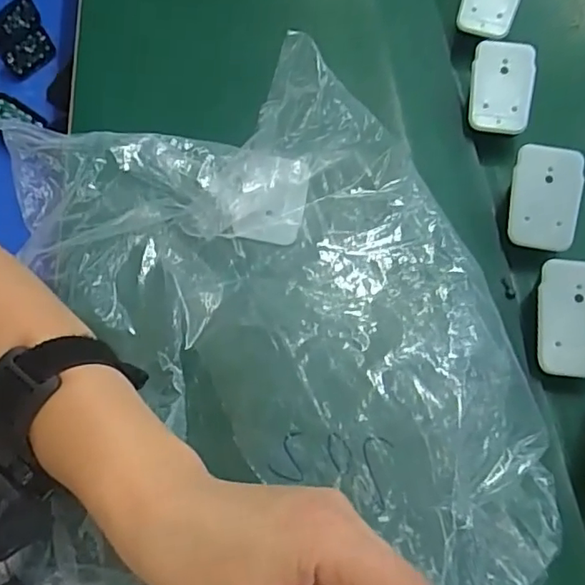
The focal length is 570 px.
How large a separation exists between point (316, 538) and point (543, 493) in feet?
0.504

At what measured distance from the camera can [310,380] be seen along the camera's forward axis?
31.2 cm

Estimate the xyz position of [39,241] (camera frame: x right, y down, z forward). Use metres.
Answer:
(-0.165, -0.033, 0.370)

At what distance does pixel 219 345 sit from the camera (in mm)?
338

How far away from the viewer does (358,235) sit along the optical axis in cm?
33.3

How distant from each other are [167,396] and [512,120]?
0.990ft

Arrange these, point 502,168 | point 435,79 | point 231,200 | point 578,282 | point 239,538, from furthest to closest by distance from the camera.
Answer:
point 435,79 > point 502,168 > point 231,200 > point 578,282 > point 239,538

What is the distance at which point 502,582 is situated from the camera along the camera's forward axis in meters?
0.277

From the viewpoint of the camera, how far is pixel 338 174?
0.401 metres

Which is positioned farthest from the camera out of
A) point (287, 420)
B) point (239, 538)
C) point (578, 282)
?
point (578, 282)

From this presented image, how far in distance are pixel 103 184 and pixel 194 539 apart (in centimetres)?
22.6

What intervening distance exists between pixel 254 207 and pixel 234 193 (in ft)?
0.056

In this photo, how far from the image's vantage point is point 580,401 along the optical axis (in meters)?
0.357

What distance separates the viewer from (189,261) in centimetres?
36.1

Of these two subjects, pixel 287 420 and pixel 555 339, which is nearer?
pixel 287 420

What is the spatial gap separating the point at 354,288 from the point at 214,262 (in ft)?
0.333

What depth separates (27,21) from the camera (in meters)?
0.756

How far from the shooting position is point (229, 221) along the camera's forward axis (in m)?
0.372

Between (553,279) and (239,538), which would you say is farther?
(553,279)

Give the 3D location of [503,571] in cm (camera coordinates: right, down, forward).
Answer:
(10.4, 13.8, 28.0)

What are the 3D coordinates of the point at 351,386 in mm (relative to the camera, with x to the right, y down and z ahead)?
(32, 51, 306)

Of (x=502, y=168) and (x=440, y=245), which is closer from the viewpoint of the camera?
(x=440, y=245)

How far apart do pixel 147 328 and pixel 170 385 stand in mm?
39
